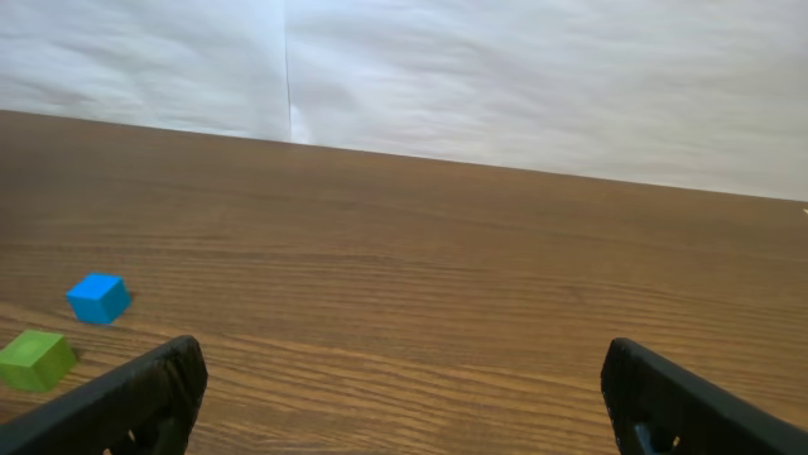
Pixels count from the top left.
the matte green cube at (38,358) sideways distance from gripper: Left: 22.8 centimeters
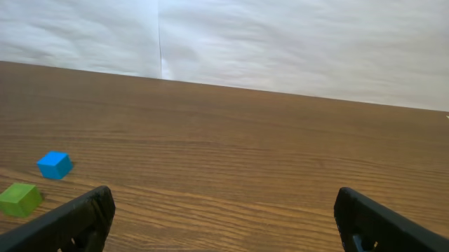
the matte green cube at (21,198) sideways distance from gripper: Left: 22.8 centimeters
